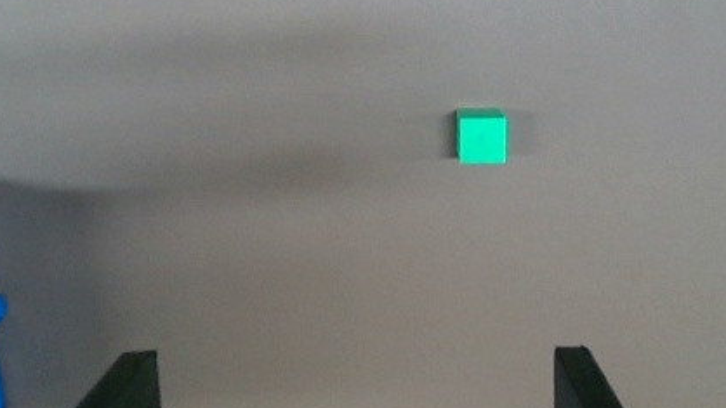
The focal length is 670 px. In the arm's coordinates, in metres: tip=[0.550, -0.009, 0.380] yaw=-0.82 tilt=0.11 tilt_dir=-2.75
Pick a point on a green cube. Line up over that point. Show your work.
Green cube: at (480, 136)
Where the gripper would land: (401, 88)
Error right in the picture ≈ 0.060 m
Error up in the picture ≈ -0.033 m
Picture right, in the arm's axes = (cos(yaw), sin(yaw)) = (cos(-0.82), sin(-0.82)) = (0.682, -0.731)
Picture up, in the arm's axes = (-sin(yaw), cos(yaw)) = (0.731, 0.682)
Move = error right × picture right + error up × picture up = 0.060 × (0.682, -0.731) + (-0.033) × (0.731, 0.682) = (0.017, -0.066) m
Target = tip + move = (0.550, -0.009) + (0.017, -0.066) = (0.567, -0.075) m
Length of the move = √(0.017² + (-0.066)²) = 0.068 m
Lined up before moving (within 0.02 m)? 0.068 ≥ 0.02, so no
